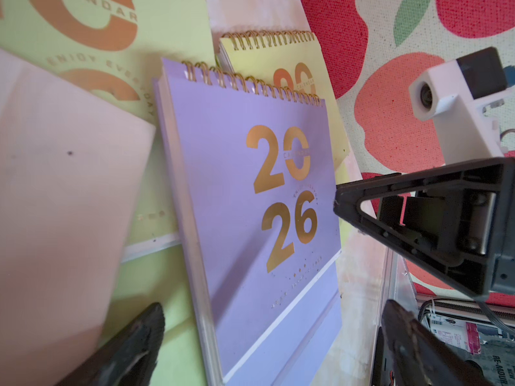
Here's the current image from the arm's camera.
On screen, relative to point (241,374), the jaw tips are higher.
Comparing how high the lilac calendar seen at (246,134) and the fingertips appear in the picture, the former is higher.
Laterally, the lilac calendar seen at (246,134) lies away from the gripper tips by 13mm left.
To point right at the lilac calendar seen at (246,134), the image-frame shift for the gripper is up.
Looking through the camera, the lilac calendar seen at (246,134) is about 118mm away.
